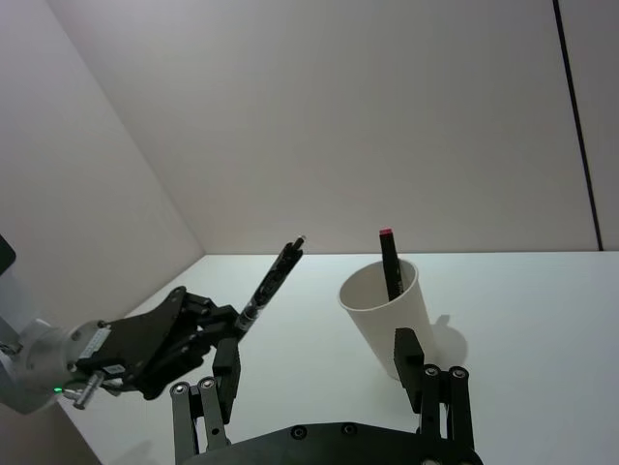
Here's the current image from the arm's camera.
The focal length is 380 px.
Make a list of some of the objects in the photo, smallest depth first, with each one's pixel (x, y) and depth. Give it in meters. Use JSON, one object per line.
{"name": "black marker", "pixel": [391, 262], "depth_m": 0.420}
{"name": "white paper cup", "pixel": [364, 294], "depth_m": 0.440}

